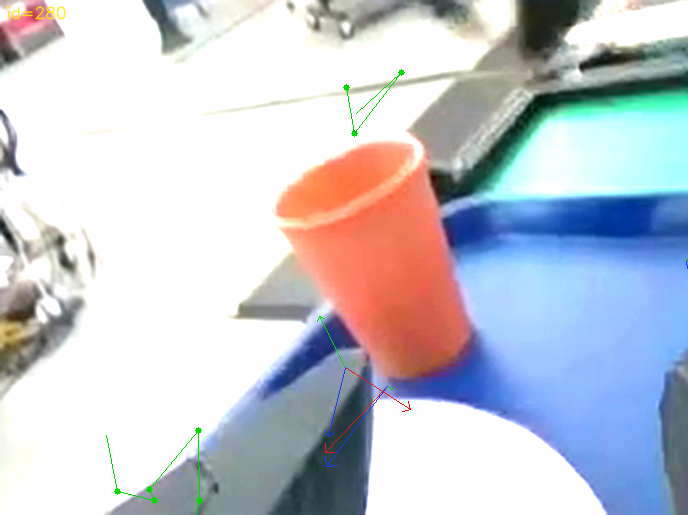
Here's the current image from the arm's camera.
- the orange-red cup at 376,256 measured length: 125 millimeters
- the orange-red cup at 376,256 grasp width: 67 millimeters
